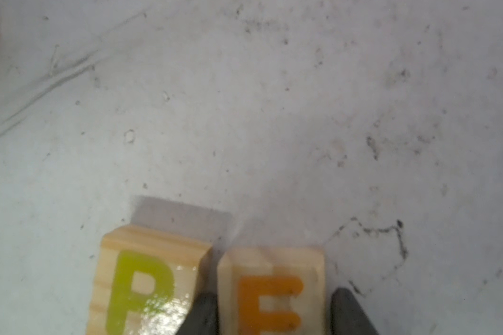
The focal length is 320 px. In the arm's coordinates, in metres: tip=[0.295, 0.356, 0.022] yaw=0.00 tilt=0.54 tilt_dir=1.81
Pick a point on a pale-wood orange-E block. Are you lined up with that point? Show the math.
Pale-wood orange-E block: pixel (273, 322)
Where the gripper would land: (273, 310)
Offset right in the image ≈ 0.001 m
Offset up in the image ≈ 0.001 m
Image right, in the arm's axes = (cos(yaw), sin(yaw)) = (cos(0.00), sin(0.00)) = (1.000, 0.000)
Image up, in the arm's axes = (-sin(yaw), cos(yaw)) = (0.000, 1.000)
Move = offset right × image right + offset up × image up = 0.001 × (1.000, 0.000) + 0.001 × (0.000, 1.000) = (0.001, 0.001) m
New position = tip + move = (0.295, 0.356) + (0.001, 0.001) = (0.296, 0.357) m
Length of the move = √(0.001² + 0.001²) = 0.001 m
Lined up (within 0.02 m)? 0.001 < 0.02, so yes
